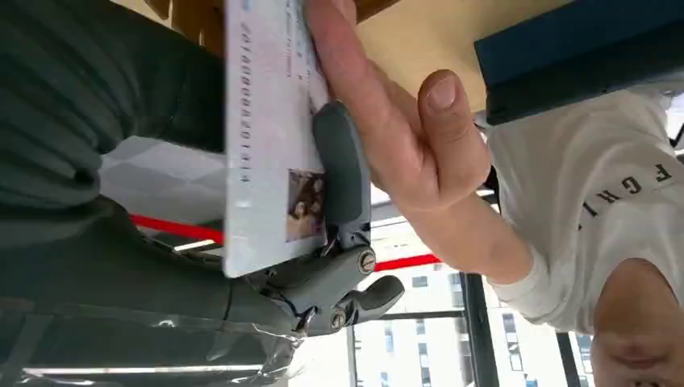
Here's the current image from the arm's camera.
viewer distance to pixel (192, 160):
2.33 m.
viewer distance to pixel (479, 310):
2.94 m.
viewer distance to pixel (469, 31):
0.41 m.
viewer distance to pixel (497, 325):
2.89 m.
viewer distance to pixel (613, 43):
0.37 m.
